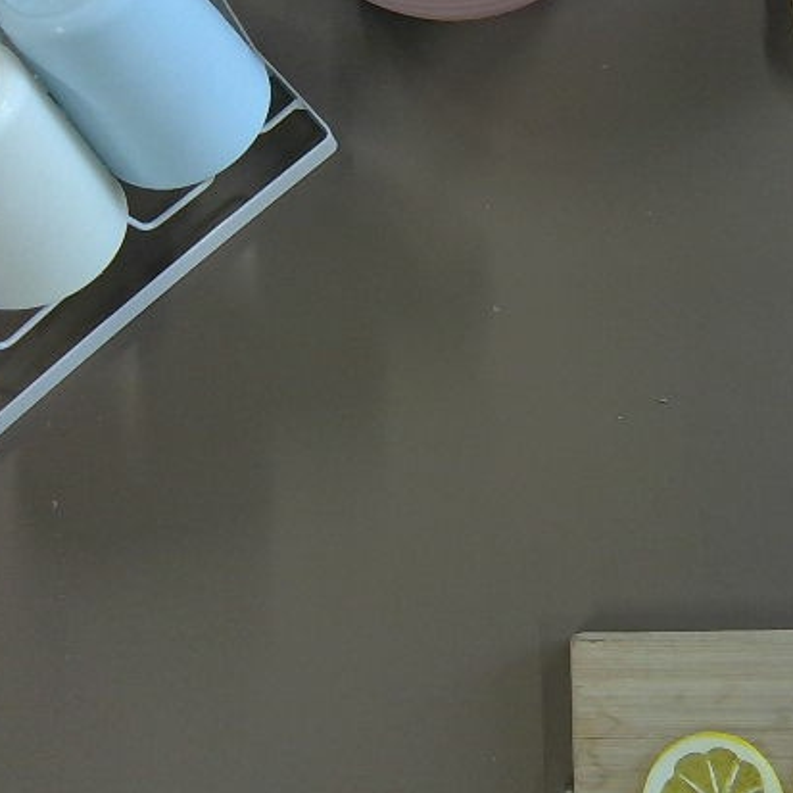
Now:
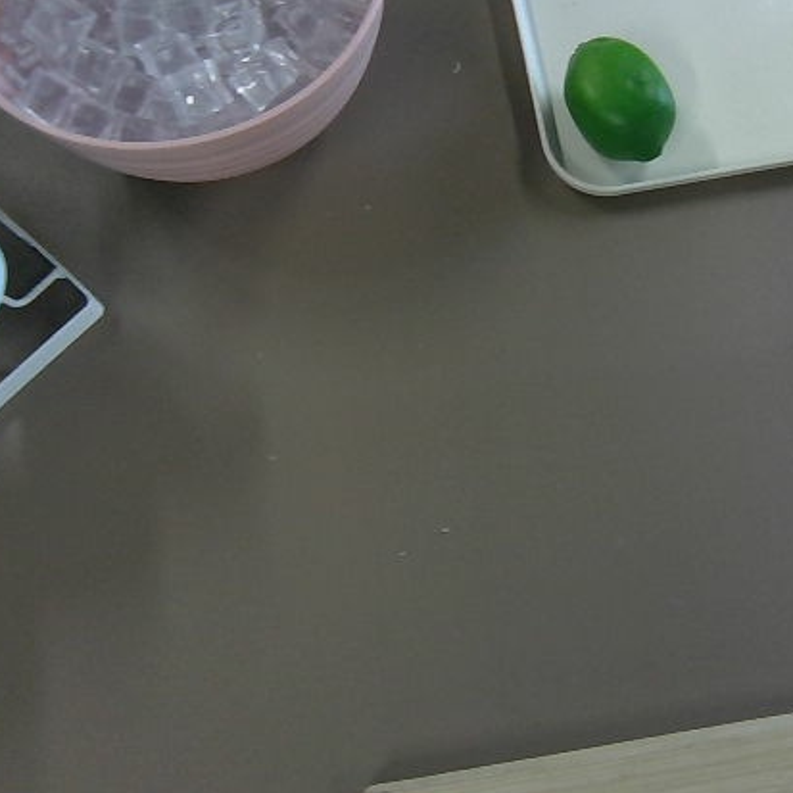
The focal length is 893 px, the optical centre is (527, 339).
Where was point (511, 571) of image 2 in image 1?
[728, 447]
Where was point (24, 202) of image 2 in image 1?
[263, 33]
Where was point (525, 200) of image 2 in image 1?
[769, 72]
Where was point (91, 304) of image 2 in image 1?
[327, 138]
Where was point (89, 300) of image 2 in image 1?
[326, 134]
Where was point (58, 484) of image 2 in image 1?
[287, 312]
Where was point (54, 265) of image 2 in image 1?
[294, 96]
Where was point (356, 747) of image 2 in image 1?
[562, 598]
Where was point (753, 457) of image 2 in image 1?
out of view
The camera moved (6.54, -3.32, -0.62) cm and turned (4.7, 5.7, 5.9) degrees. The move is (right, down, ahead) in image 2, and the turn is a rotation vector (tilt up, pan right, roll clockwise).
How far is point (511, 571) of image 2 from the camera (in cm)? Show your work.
Same point in image 1: (728, 447)
Lens distortion: small
Corrected for the turn = (728, 447) rotated by (-4.7, -5.7, -5.9) degrees = (652, 503)
Shift in x = 652 - 511 = 141 px
Pixels from centre = 652 - 527 = 125 px
Depth = (focal length · move right - pixels from centre · move ahead) / shift = (893 · 6.54 - 125 · (-0.62)) / 141 = (5840.22 - (-77.5)) / 141 = 5917.72 / 141 = 42.0 cm
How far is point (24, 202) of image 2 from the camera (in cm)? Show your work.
Same point in image 1: (263, 33)
Lens distortion: small
Corrected for the turn = (263, 33) rotated by (-4.7, -5.7, -5.9) degrees = (144, 137)
Shift in x = 144 - 24 = 120 px
Pixels from centre = 144 - 527 = -383 px
Depth = (focal length · move right - pixels from centre · move ahead) / shift = (893 · 6.54 - (-383) · (-0.62)) / 120 = (5840.22 - 237.46) / 120 = 5602.76 / 120 = 46.7 cm
